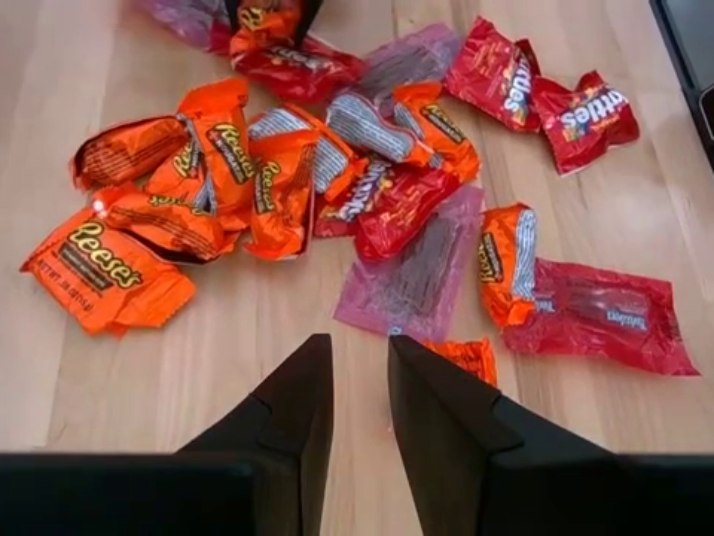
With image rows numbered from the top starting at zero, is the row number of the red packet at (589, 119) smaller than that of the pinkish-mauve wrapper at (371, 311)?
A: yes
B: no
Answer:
A
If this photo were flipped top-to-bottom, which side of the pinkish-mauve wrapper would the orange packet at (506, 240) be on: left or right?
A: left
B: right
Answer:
B
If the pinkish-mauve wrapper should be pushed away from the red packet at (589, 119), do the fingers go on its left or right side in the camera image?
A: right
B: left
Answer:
A
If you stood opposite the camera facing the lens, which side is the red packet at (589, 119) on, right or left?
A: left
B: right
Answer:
A
